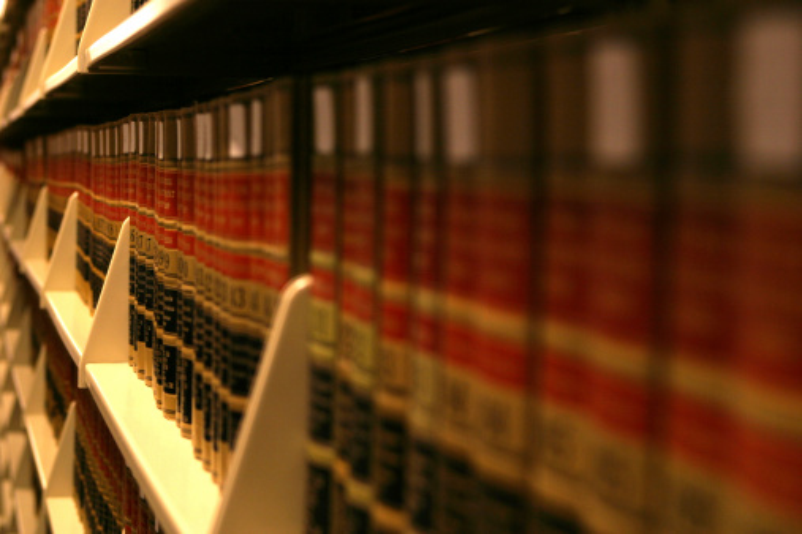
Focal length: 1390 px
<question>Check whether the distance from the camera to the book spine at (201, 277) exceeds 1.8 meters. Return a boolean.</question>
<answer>false</answer>
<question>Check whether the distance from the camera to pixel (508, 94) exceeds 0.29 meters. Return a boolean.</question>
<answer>true</answer>
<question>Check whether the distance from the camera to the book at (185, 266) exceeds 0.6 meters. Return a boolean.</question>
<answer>true</answer>
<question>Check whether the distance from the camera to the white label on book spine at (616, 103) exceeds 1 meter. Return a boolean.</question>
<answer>false</answer>
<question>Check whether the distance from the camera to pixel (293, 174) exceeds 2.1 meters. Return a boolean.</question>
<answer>false</answer>
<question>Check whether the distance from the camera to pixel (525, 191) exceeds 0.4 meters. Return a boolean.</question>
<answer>true</answer>
